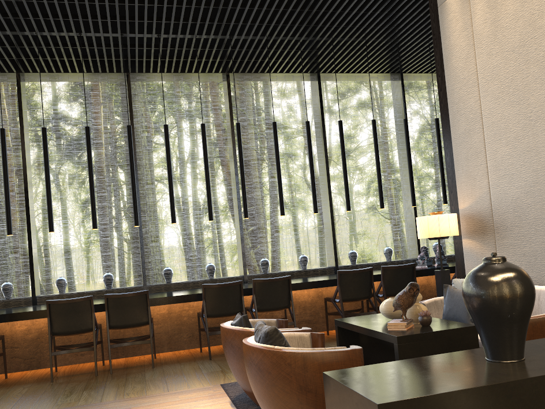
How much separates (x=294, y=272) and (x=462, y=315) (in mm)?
4190

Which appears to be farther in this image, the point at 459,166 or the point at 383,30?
the point at 383,30

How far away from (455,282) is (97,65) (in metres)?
5.84

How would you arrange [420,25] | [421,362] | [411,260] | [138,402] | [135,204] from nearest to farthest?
[421,362] → [138,402] → [135,204] → [420,25] → [411,260]

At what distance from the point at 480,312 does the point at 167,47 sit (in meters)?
5.78

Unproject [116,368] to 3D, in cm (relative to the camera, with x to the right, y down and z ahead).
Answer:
(-170, 178, 545)

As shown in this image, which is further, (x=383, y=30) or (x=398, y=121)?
(x=398, y=121)

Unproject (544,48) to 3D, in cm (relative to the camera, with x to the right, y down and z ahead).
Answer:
(204, -117, 393)

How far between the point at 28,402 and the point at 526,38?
5098 millimetres

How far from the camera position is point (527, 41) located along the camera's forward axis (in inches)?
161

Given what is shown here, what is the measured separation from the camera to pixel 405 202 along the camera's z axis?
341 inches

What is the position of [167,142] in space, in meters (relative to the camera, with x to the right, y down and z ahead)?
(-1.33, -0.78, 6.50)

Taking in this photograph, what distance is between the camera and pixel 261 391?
110 inches

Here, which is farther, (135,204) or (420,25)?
(420,25)

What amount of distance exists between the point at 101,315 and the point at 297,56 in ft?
14.9

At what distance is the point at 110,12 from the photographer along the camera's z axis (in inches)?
249

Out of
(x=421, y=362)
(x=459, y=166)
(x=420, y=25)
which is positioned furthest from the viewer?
(x=420, y=25)

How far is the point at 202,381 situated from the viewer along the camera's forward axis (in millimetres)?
4539

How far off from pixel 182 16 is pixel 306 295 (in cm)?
376

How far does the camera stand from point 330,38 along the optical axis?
711cm

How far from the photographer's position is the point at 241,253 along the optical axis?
25.6 ft

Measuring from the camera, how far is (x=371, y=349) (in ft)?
13.5

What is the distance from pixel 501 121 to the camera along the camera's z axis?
14.5 feet
